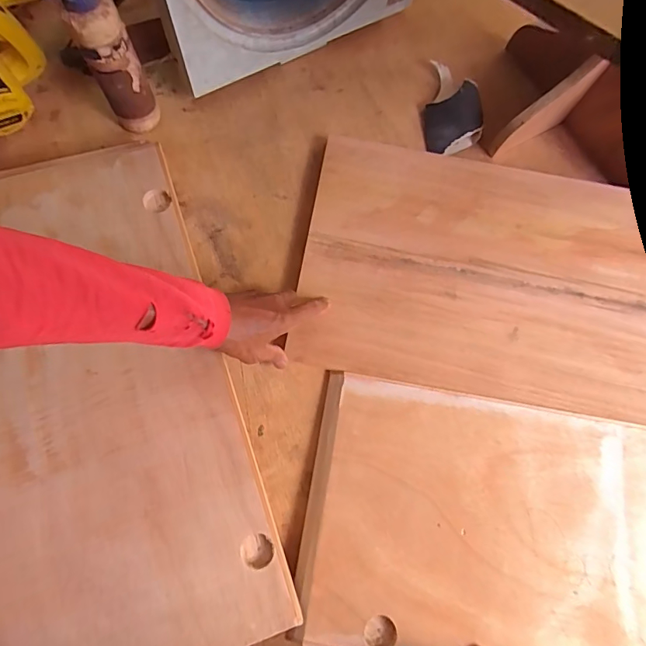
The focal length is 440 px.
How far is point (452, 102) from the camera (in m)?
0.660
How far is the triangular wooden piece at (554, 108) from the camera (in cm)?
63.7
